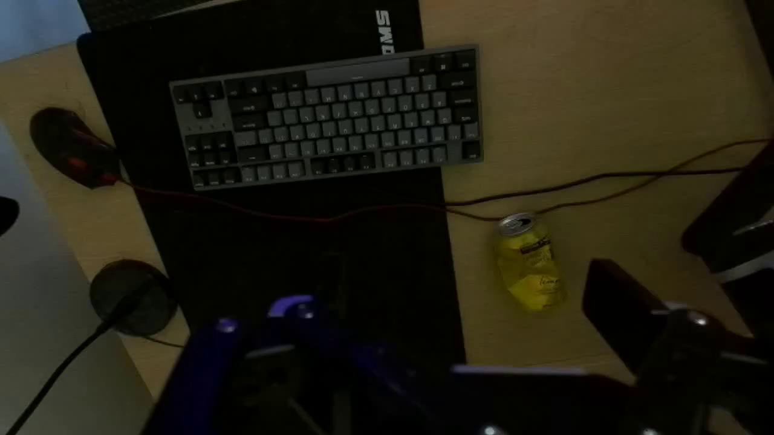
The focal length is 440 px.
what move in the camera's directions, left/right, up/down and forward/back, gets the yellow can @ [529, 269] to where the keyboard @ [338, 121] is? (in centimetres) Roughly is fine. Answer: left: 23 cm, up: 18 cm and back: 2 cm
is a 9.2 cm opening between the fingers wide enough for the yellow can @ [529, 269]? (yes/no) Answer: yes
